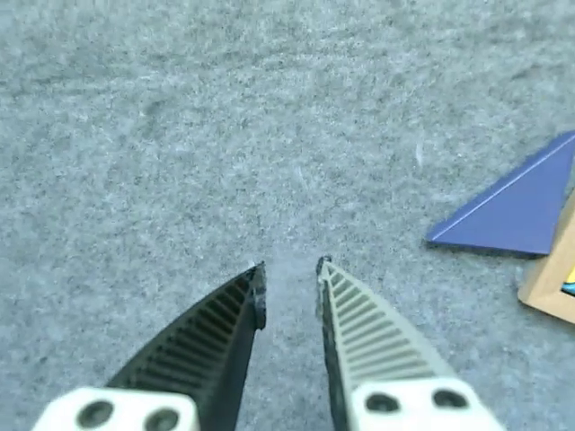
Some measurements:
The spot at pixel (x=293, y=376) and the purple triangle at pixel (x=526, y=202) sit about 12 centimetres from each other.
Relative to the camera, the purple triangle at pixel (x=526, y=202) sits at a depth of 15 centimetres.
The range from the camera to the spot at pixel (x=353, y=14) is 15 centimetres.
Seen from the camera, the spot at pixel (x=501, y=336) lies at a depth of 17 centimetres.
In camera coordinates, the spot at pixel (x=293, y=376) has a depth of 19 centimetres.
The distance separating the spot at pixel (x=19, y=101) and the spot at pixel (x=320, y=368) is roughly 18 centimetres.
